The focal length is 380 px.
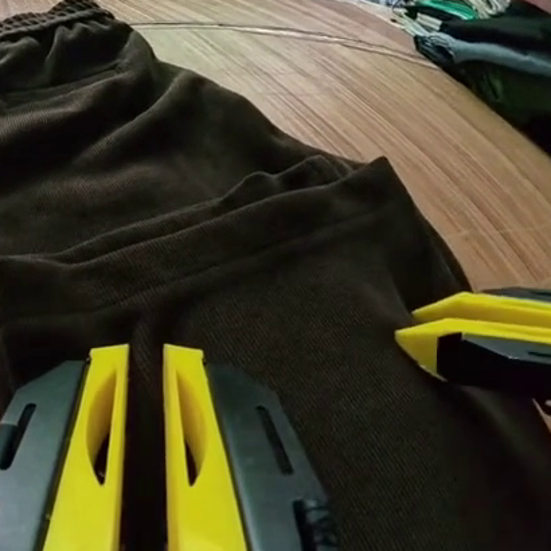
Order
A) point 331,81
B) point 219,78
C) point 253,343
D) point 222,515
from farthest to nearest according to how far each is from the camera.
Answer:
1. point 331,81
2. point 219,78
3. point 253,343
4. point 222,515

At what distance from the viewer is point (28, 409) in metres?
0.078

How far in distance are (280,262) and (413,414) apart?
0.103 m

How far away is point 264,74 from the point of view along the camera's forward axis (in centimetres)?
46.4

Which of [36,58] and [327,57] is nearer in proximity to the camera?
[36,58]

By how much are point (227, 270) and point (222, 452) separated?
0.121 m

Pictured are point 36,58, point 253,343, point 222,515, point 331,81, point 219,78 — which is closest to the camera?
point 222,515

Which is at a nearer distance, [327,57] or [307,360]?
[307,360]

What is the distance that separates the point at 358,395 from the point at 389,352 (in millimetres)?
34

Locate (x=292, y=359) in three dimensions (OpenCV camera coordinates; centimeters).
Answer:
(0.9, 3.9, 18.0)

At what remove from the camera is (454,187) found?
0.421 meters

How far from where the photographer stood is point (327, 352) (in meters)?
0.187

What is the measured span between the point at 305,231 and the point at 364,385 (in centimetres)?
9.1

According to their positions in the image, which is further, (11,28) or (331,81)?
(331,81)

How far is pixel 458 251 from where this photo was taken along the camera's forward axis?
33.1 cm

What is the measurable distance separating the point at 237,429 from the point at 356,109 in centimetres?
46.7

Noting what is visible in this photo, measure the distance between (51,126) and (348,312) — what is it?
223 millimetres

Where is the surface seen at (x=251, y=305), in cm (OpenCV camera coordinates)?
(-1.1, 1.5, 19.0)

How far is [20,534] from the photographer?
47mm

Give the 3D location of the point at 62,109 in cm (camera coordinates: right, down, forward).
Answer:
(-14.6, -13.2, 24.5)

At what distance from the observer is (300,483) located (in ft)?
0.259

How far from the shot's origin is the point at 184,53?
1.504 ft

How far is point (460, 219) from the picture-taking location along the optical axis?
37.3 centimetres
